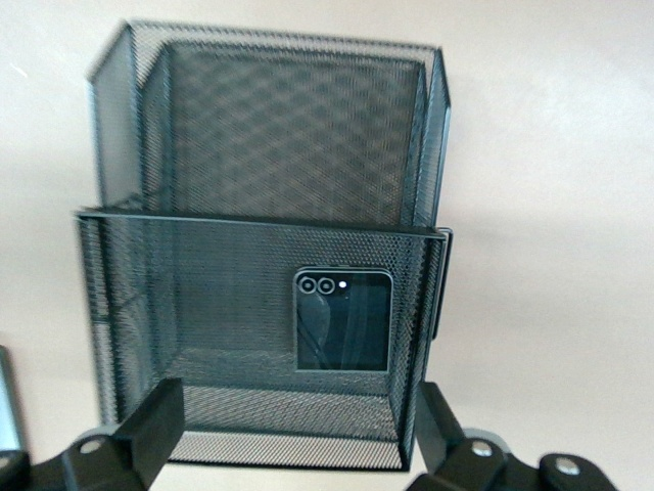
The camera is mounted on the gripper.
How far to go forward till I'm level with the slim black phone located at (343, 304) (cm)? 12.7 cm
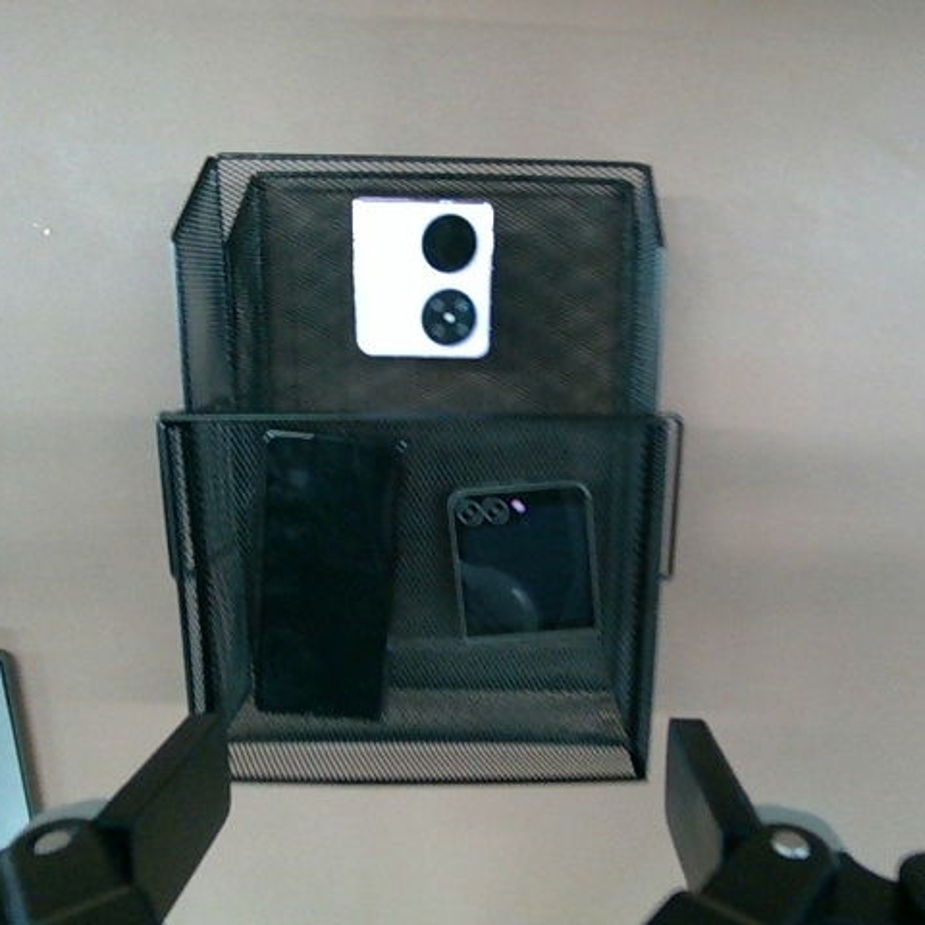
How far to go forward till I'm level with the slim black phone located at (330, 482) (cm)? 21.9 cm
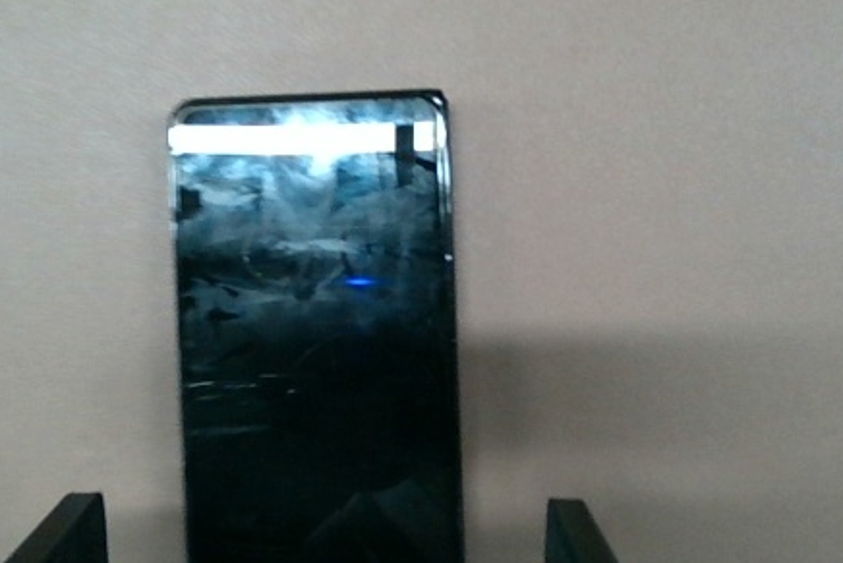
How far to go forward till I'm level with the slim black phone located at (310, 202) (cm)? 3.5 cm
